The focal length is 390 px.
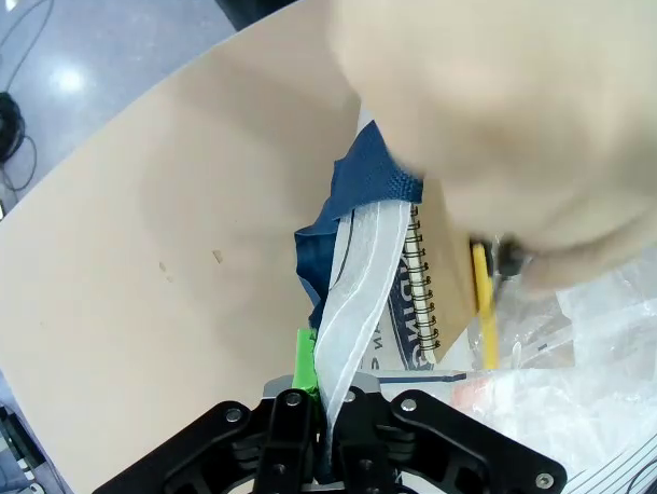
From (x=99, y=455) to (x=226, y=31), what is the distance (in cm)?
140.8

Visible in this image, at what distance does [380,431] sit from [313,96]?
1.039ft

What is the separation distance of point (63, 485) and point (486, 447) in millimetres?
2156

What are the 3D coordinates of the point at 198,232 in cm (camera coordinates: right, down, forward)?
(-12.3, -1.4, 35.7)

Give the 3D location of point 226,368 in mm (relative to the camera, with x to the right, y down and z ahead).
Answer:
(-99, 117, 357)

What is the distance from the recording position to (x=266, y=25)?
350 millimetres

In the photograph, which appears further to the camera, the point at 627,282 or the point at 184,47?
the point at 184,47

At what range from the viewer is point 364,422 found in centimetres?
9.9

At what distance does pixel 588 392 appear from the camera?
32.5 centimetres

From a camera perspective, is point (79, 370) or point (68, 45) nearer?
point (79, 370)

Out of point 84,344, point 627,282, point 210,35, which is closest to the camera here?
point 627,282

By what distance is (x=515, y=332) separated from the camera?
1.069 feet

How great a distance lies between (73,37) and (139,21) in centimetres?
36.9

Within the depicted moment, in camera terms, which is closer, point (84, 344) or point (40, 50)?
point (84, 344)

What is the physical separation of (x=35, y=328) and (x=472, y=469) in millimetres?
490

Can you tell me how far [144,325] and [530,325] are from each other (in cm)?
37.6

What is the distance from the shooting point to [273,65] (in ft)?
1.150

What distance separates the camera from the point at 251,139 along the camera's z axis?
0.353 meters

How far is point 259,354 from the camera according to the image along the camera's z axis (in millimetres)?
355

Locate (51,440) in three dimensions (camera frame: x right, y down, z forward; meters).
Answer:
(-0.367, 0.253, 0.376)

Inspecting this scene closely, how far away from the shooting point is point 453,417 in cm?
9.6

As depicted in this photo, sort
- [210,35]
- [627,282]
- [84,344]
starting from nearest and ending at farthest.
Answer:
[627,282] → [84,344] → [210,35]

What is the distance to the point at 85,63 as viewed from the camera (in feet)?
4.321
